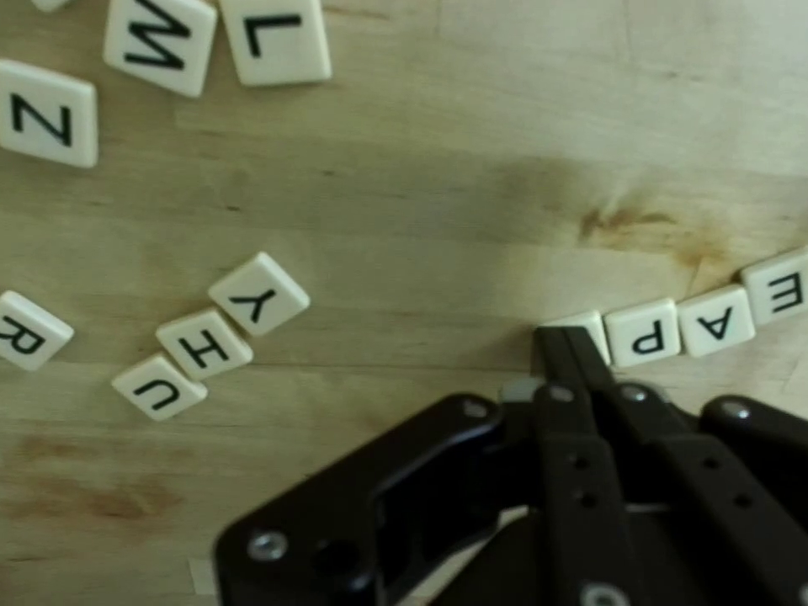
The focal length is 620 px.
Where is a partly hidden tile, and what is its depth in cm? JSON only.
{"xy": [275, 28], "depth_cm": 12.2}
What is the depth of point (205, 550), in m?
0.224
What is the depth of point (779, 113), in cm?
14.0
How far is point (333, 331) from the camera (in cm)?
17.0
